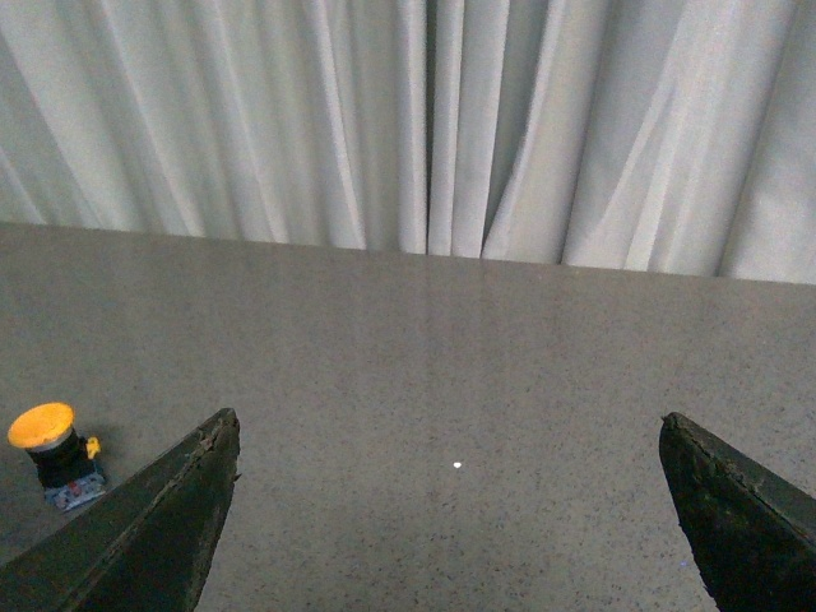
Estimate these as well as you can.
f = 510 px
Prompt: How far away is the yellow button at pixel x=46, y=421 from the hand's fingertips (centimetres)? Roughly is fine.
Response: 35 centimetres.

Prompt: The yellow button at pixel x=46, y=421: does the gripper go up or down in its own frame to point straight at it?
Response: Down.

